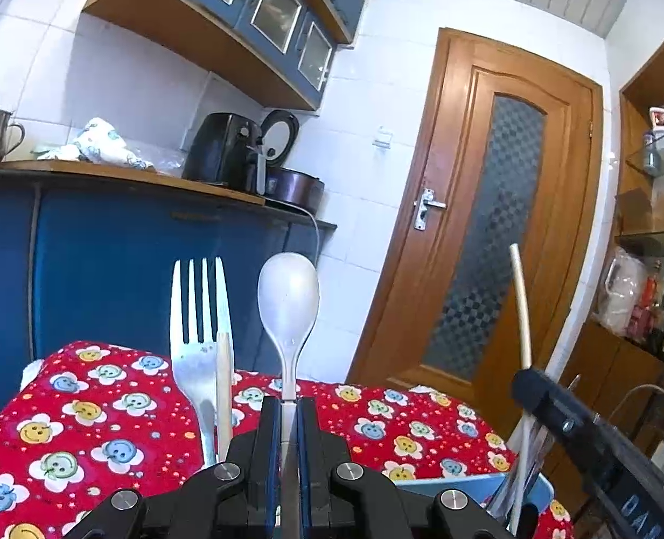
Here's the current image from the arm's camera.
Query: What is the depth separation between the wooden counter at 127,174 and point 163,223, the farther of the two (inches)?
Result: 5 inches
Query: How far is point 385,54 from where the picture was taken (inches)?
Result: 55 inches
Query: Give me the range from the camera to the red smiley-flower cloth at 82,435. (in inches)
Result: 7 inches
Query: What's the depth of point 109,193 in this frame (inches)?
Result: 18 inches
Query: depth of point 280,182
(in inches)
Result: 51 inches
